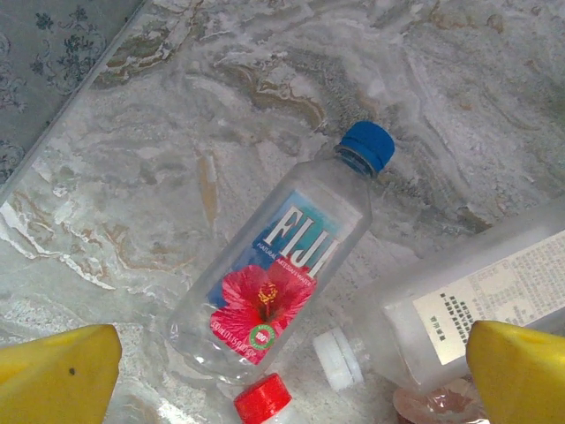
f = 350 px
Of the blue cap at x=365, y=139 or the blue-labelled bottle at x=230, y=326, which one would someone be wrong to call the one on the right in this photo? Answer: The blue-labelled bottle
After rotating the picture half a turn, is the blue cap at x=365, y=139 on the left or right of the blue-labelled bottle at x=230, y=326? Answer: Left
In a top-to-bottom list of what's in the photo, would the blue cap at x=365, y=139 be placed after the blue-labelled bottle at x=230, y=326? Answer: No
